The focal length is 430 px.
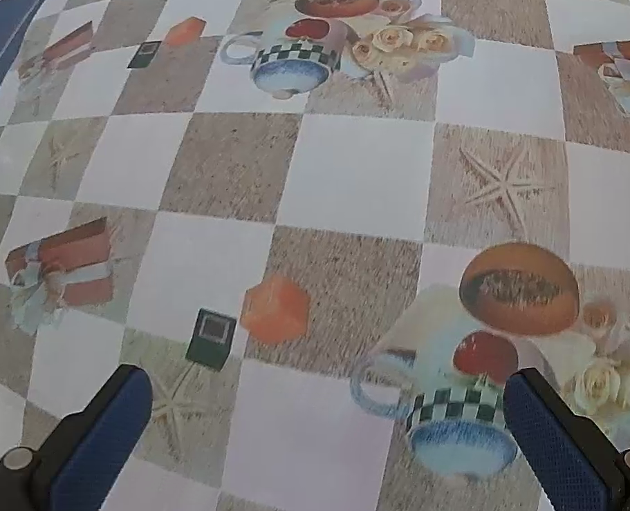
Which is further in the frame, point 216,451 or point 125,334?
point 125,334

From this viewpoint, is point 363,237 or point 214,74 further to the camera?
point 214,74

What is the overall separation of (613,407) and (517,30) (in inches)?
7.86

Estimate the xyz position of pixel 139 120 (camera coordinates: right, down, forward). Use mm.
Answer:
(-107, -81, 232)

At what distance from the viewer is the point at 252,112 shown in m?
0.21

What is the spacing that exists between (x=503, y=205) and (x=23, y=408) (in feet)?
0.91

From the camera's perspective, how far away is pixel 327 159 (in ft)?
0.64

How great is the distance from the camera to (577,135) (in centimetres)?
17.2

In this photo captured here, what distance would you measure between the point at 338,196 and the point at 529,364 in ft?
0.36

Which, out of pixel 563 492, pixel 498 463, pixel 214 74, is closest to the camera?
pixel 563 492

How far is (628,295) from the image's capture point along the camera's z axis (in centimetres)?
14.7

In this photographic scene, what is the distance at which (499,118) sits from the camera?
18.4cm

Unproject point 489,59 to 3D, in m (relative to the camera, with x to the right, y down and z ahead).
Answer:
(0.092, -0.104, 0.194)

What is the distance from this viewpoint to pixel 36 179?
24.1 centimetres

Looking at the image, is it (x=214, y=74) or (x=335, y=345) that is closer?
(x=335, y=345)

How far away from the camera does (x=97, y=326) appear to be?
19.7 cm

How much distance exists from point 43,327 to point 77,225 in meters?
0.06

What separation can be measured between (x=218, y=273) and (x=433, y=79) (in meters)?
0.14

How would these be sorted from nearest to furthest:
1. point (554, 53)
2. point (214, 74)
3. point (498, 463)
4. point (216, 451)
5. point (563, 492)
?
point (563, 492) → point (498, 463) → point (216, 451) → point (554, 53) → point (214, 74)

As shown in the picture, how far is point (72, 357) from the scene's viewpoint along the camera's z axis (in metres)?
0.20

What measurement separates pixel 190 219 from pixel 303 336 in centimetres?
8.2

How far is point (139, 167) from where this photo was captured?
22.1 centimetres

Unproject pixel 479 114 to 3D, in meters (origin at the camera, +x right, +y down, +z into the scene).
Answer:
(0.079, -0.068, 0.187)
